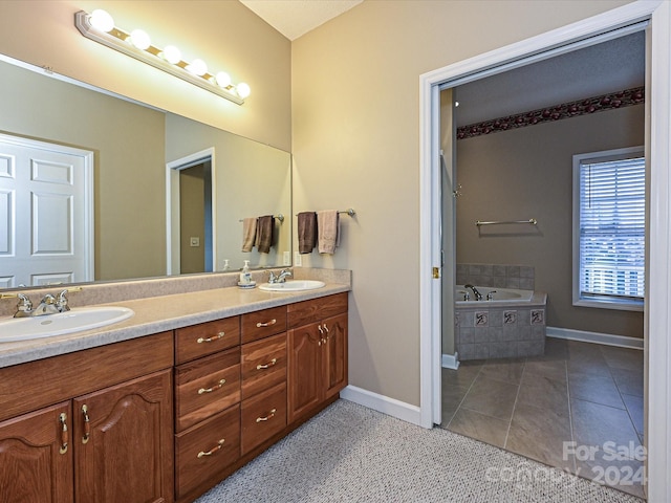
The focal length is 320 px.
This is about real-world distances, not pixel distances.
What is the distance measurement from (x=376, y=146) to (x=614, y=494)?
212cm

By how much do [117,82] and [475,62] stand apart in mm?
1845

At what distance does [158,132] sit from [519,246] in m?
3.91

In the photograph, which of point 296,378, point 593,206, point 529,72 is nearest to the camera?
point 296,378

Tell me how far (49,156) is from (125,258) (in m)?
0.54

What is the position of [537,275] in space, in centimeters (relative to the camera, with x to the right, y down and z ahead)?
(240, 28, 377)

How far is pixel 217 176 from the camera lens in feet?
6.77

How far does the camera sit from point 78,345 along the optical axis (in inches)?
37.6

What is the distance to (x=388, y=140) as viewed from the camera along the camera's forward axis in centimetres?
203

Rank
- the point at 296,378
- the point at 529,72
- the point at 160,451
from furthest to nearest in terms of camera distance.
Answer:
the point at 529,72
the point at 296,378
the point at 160,451

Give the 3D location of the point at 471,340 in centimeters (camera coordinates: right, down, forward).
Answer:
(128, 83, 298)

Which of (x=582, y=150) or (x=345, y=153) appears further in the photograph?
(x=582, y=150)

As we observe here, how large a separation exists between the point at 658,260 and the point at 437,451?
4.42 ft

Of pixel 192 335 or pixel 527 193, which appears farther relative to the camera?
pixel 527 193

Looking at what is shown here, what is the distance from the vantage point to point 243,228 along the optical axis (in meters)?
2.23

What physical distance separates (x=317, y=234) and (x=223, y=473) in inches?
57.9

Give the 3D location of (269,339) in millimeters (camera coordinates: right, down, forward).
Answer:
(-337, 450, 1629)

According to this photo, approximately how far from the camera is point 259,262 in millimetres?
2322

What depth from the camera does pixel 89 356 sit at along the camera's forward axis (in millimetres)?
997

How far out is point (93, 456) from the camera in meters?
1.02

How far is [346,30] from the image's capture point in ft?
7.26

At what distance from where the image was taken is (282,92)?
8.10 ft

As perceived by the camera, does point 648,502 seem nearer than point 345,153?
Yes
